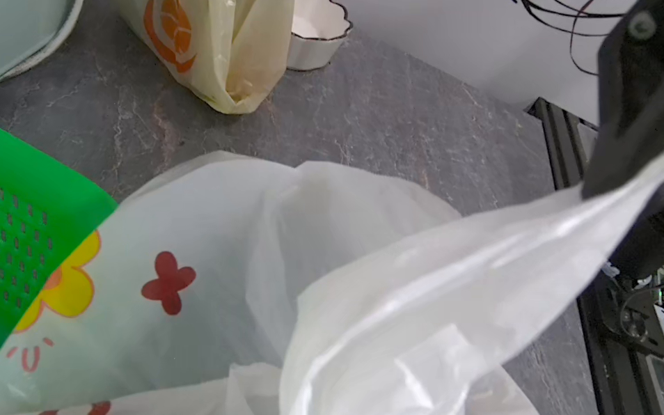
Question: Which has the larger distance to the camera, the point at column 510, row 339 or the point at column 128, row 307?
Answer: the point at column 128, row 307

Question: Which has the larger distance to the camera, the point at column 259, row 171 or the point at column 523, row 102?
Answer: the point at column 523, row 102

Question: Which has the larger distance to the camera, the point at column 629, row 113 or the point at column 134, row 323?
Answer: the point at column 134, row 323

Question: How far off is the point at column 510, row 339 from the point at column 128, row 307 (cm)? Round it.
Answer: 12 cm

